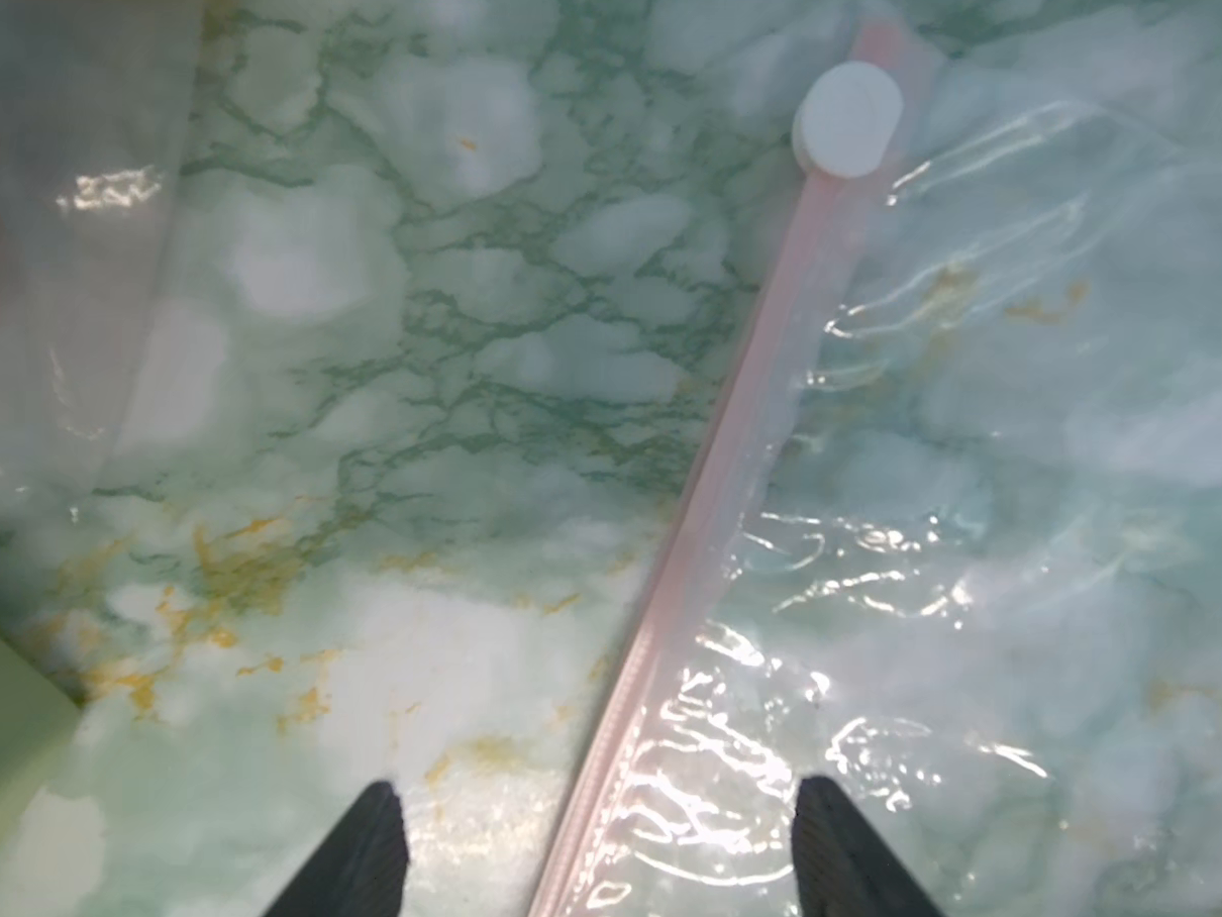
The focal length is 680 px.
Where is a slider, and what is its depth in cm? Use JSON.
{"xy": [848, 120], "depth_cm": 11.4}
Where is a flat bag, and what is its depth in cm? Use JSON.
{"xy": [1094, 471], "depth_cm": 12.0}
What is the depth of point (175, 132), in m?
0.123
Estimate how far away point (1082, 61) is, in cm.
11.2
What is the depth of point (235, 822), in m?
0.142
